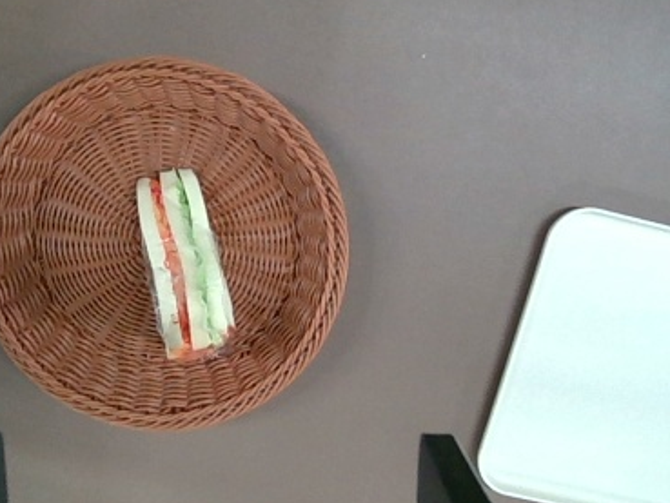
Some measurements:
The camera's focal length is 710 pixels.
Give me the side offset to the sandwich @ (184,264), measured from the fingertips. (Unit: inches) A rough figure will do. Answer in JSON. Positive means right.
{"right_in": -2}
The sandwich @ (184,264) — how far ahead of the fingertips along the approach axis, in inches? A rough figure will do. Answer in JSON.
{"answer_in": 14}
